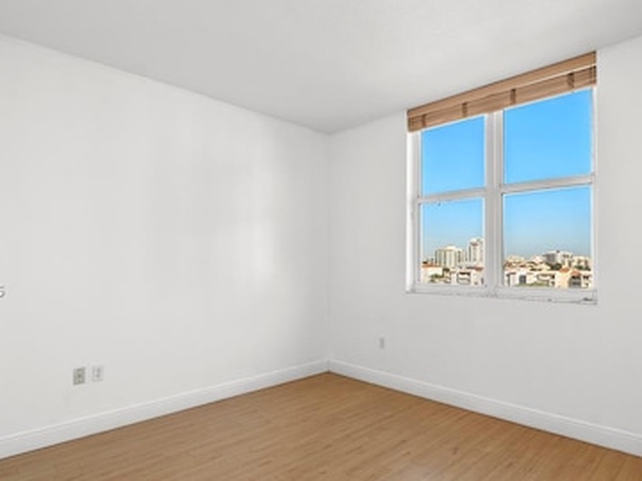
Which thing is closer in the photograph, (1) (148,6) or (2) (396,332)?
(1) (148,6)

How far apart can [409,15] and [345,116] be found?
1.87 meters

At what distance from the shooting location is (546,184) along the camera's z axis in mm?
3351

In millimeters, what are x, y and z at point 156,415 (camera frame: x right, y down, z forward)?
(-1338, 1461, 3461)

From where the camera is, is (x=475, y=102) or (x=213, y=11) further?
(x=475, y=102)

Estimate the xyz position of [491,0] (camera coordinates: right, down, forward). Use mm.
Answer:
(971, -1321, 2542)

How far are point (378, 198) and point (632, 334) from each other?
2586 mm

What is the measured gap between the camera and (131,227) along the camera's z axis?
3.52 metres

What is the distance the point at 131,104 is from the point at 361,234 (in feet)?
7.94

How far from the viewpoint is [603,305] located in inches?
111

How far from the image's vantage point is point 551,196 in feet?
11.0

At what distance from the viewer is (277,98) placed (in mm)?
4114

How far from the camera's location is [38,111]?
316cm

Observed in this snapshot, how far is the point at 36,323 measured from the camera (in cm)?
301

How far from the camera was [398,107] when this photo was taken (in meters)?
4.30

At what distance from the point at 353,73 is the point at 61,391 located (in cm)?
321

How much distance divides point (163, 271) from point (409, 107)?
107 inches

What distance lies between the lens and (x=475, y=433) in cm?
299

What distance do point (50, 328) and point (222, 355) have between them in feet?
4.62

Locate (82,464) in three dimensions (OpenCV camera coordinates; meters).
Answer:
(-1.49, 1.43, 2.65)

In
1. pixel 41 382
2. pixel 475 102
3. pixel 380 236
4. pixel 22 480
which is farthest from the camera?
pixel 380 236

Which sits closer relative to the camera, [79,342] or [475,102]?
[79,342]

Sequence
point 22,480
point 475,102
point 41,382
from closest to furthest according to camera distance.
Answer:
point 22,480 < point 41,382 < point 475,102
